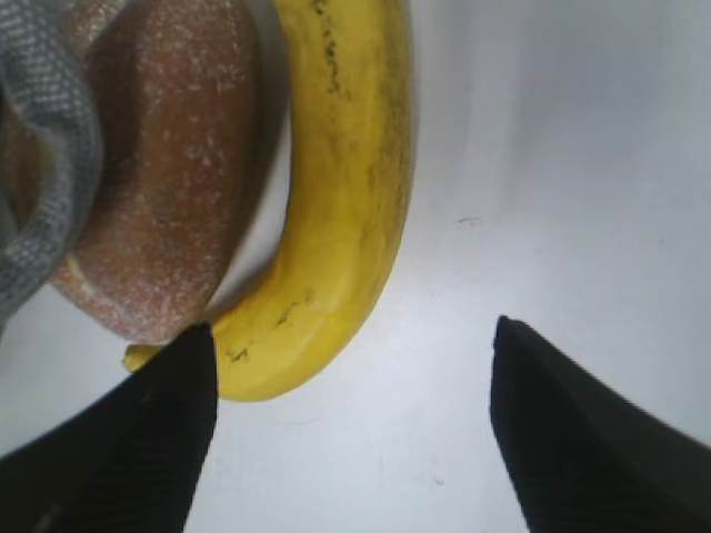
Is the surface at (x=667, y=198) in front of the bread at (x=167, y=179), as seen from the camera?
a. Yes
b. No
b

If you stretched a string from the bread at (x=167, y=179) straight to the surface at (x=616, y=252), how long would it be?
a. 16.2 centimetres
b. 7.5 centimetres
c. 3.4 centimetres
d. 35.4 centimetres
a

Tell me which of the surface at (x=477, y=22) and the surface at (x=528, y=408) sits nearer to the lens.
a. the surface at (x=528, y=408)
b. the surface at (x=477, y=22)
a

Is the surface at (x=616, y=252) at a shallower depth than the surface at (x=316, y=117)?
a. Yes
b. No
b

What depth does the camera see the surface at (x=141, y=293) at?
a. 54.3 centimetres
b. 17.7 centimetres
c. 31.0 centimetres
b

